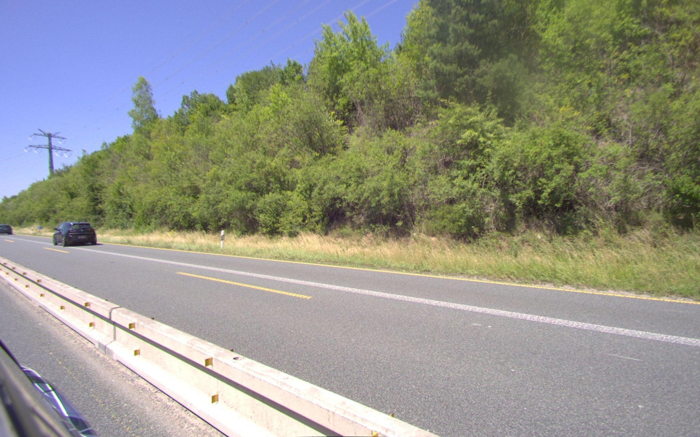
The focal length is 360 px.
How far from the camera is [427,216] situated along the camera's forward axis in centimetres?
1441

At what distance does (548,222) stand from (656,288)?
14.2ft

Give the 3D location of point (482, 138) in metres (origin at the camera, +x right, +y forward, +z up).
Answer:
(4.97, 13.07, 2.74)

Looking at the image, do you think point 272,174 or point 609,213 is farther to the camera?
point 272,174

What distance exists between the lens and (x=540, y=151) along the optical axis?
37.8ft

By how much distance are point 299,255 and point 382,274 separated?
504 centimetres

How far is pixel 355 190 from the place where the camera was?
15.4 m

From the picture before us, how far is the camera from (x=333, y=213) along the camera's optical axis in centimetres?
1771

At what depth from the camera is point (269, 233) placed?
19.7 meters

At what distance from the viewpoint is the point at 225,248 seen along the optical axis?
17.0 m

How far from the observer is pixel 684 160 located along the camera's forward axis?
9585mm

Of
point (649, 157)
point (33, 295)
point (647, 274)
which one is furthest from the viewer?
point (649, 157)

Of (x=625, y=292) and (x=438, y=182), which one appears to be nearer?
(x=625, y=292)

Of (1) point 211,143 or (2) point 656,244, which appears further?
(1) point 211,143

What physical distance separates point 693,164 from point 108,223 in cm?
4408

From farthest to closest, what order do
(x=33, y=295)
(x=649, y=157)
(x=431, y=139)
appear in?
(x=431, y=139)
(x=649, y=157)
(x=33, y=295)

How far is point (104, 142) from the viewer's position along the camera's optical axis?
5734 cm

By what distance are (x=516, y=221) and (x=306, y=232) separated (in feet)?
31.7

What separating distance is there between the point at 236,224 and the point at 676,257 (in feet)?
61.4

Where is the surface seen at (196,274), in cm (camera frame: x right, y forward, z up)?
(-419, 1031, -157)

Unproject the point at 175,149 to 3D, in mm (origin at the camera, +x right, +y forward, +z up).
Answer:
(-16968, 36438, 6560)

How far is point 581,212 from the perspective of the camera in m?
11.1

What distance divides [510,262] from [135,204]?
36912mm
